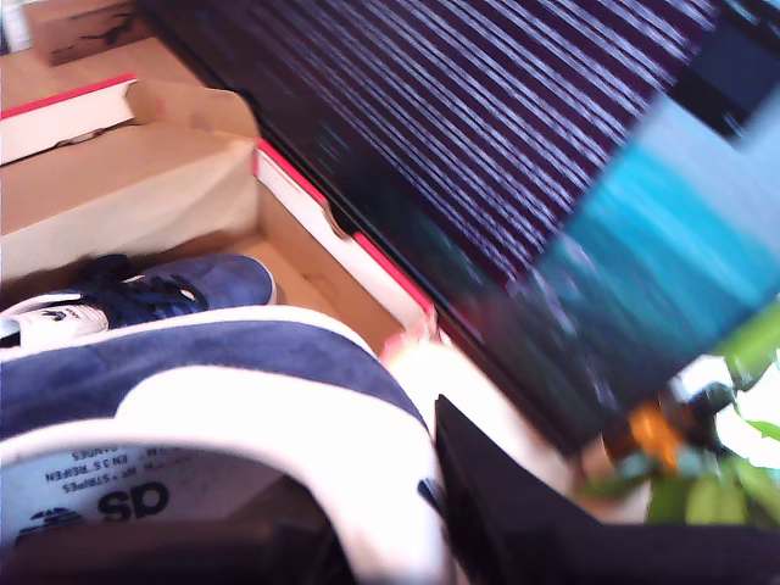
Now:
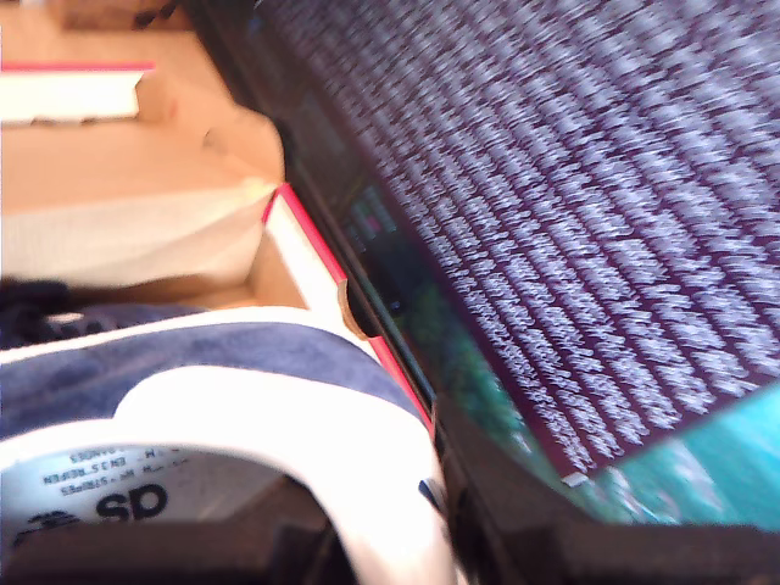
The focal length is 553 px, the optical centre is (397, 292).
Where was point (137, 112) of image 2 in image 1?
[132, 116]
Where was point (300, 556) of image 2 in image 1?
on the gripper
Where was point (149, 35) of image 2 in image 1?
[120, 50]
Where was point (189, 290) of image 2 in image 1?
[216, 243]
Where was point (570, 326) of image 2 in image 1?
[480, 179]
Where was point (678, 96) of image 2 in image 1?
out of view
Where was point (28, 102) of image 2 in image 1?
[47, 131]
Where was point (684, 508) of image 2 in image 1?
[578, 281]
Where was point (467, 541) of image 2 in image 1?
on the gripper
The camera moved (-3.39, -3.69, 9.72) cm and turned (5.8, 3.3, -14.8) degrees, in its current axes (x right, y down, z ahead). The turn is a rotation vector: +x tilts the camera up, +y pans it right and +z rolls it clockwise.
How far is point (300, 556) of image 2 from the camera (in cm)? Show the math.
In image 1: it moves with the camera, so can't triangulate
Depth ~ 6.5 cm
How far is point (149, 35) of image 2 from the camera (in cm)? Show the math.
In image 1: (120, 50)
Lens distortion: small
With the camera's turn undone = (120, 50) rotated by (-5.8, -3.3, 14.8) degrees = (156, 44)
Parallax in y = 44 - 35 = 9 px, too small to triangulate
Depth ~ 57.8 cm
